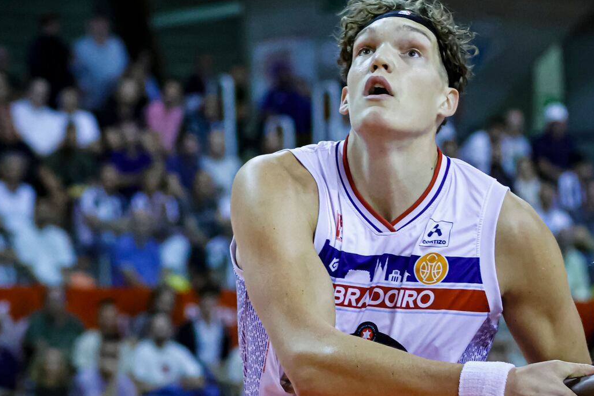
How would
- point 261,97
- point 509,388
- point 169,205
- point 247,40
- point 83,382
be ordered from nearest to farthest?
point 509,388
point 83,382
point 169,205
point 261,97
point 247,40

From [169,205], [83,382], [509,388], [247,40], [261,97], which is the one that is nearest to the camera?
[509,388]

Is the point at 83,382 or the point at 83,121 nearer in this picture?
the point at 83,382

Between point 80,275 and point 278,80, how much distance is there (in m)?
4.74

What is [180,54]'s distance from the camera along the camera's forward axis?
23189 mm

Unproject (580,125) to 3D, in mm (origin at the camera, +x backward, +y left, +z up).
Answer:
(-23394, -4493, 1155)

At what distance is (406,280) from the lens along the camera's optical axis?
4.44 m

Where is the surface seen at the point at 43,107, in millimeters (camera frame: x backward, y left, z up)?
(-15176, 2644, 945)

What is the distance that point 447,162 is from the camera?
480cm

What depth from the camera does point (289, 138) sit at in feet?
53.9

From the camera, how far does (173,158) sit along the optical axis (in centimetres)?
1547

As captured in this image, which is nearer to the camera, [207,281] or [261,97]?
[207,281]

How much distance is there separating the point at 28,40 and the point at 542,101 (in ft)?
25.8

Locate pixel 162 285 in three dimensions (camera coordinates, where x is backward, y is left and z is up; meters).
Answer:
(-13.47, 1.24, -0.81)

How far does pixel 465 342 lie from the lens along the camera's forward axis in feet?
14.8

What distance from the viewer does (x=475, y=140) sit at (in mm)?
17272

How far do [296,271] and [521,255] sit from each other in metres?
0.77

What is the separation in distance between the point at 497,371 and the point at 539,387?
0.12m

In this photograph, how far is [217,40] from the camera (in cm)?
2340

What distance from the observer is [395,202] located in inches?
181

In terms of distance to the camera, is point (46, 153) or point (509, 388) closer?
point (509, 388)

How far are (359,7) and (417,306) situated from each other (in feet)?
3.66

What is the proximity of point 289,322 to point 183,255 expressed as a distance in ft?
34.3
